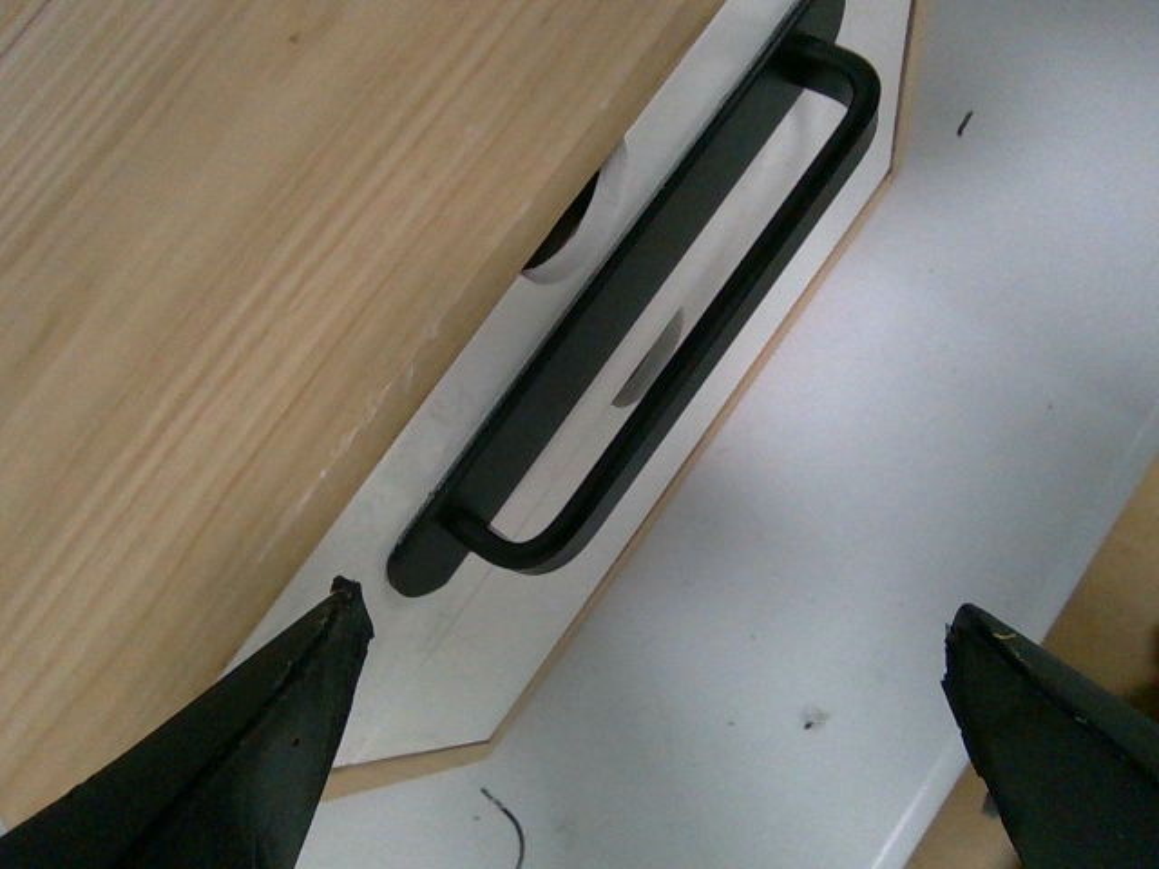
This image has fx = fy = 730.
Prompt: Work out how long the handle located at 453,529 is. Report lengths in m. A rough figure will do. Format: JSON
Response: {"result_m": 0.17}

Prompt: Give me the range from the camera to the handle located at 453,529. Report lengths in m. A rough figure will do. Format: JSON
Response: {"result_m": 0.18}

Prompt: Would you mind estimating how wide the handle located at 453,529 is, in m? A rough figure will do. Format: JSON
Response: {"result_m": 0.04}

